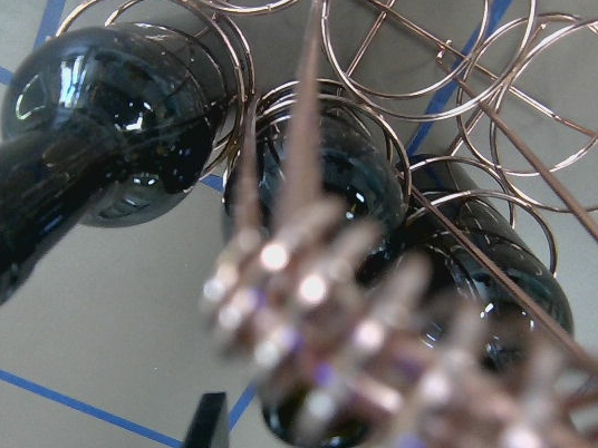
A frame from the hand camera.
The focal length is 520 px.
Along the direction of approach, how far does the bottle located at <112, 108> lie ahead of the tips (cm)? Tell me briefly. About 1.4 centimeters.
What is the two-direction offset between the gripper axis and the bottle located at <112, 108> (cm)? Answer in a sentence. Go 7.0 centimeters left and 9.5 centimeters up.
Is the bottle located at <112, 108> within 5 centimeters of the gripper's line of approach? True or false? False.
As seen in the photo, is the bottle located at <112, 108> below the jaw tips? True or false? False.
